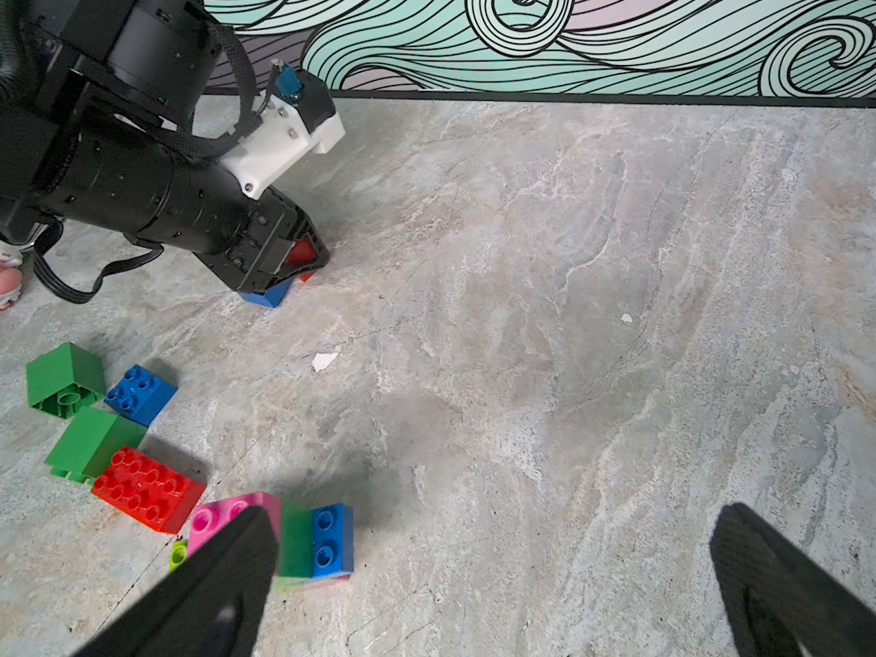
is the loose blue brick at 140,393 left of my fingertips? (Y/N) Y
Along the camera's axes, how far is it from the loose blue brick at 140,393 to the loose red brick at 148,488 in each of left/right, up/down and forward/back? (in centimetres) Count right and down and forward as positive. [3.2, 5.1, -3.5]
